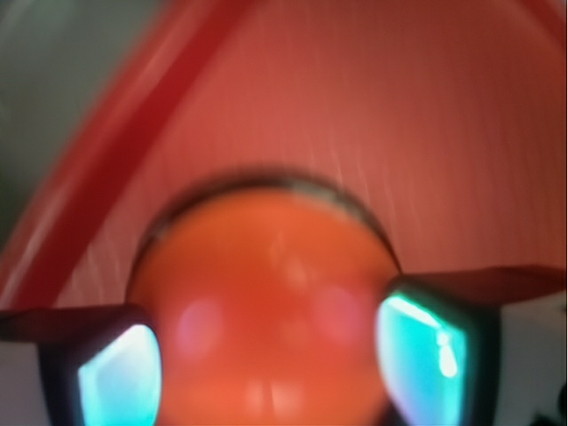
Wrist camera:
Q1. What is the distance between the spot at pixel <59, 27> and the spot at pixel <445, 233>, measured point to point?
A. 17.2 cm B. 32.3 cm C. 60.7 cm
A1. A

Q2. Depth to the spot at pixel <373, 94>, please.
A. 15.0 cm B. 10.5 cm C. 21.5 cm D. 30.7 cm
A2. B

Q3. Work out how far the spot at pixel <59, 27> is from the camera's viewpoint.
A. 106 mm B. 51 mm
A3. A

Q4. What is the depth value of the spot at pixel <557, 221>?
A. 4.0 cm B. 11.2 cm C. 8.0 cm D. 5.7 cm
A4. B

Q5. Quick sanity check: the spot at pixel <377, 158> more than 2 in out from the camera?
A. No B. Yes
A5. B

